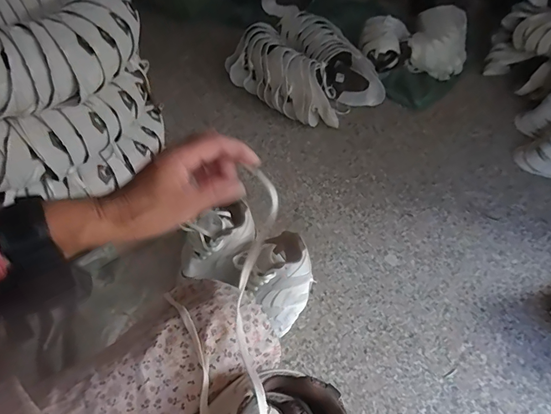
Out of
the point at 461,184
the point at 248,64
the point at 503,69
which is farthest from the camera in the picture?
the point at 503,69

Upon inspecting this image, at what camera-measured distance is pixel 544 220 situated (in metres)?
1.141

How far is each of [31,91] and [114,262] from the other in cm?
41.9

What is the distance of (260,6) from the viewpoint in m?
1.586

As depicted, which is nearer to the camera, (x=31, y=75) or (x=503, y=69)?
(x=31, y=75)

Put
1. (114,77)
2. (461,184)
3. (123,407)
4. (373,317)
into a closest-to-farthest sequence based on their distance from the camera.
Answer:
(123,407) < (114,77) < (373,317) < (461,184)

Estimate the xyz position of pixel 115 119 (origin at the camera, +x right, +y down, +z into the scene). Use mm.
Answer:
(-324, -176, 805)

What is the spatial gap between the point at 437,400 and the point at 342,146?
728 millimetres

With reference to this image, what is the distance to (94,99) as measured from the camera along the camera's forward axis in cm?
74.4

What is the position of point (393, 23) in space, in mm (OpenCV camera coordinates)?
(440, -683, 1495)

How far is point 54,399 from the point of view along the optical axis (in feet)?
1.249

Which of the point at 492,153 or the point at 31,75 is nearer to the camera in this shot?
the point at 31,75

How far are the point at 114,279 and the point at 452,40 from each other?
1.399 meters

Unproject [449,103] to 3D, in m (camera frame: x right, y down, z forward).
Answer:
(0.611, -0.363, 1.409)

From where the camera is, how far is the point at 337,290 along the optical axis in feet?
3.089

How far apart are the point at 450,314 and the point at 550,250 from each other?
0.388m

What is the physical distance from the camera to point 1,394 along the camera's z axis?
37.8 cm

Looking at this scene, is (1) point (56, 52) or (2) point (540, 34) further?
(2) point (540, 34)

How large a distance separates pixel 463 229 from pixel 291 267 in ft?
1.899

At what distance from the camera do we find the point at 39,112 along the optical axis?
27.47 inches

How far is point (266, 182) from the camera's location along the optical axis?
37.6cm

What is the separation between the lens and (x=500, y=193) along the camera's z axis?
1187 millimetres

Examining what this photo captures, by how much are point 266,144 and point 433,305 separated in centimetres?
63.8
